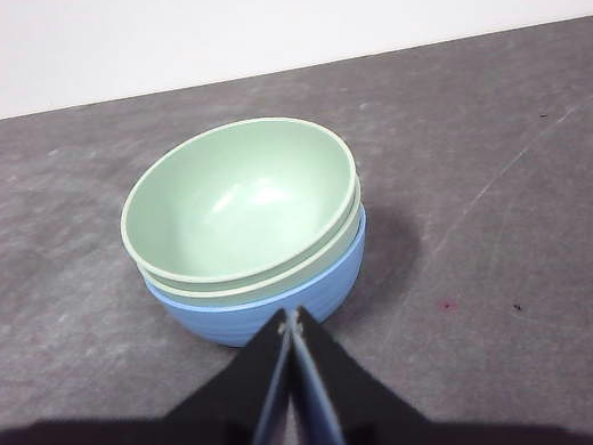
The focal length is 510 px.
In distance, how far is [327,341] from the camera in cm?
10.9

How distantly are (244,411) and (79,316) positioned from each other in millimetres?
327

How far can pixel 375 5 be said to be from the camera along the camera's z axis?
26.34 inches

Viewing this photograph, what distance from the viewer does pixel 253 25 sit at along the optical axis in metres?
0.714

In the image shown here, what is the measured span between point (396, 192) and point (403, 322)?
0.478ft

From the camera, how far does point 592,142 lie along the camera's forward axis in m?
0.409

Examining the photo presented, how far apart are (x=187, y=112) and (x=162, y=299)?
484 mm

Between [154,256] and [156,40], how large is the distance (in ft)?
1.790

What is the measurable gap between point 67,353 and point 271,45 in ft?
1.731

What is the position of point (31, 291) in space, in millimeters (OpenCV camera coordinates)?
(-212, 55, 412)

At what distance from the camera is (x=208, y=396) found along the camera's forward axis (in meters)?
0.086

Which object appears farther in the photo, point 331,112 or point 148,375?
point 331,112

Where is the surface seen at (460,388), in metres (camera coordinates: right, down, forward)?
(0.080, 0.081, 0.253)

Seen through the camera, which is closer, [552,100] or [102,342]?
[102,342]

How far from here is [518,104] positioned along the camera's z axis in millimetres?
492

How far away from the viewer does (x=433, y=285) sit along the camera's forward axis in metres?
0.316

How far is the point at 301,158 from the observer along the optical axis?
329mm

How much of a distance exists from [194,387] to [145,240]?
0.292 feet

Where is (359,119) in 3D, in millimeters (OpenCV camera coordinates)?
(68, -111, 555)

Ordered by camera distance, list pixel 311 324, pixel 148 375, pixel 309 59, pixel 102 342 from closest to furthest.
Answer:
pixel 311 324
pixel 148 375
pixel 102 342
pixel 309 59

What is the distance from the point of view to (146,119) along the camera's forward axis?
0.725 metres

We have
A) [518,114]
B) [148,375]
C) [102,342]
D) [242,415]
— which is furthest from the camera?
[518,114]

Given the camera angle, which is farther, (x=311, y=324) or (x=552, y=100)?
(x=552, y=100)
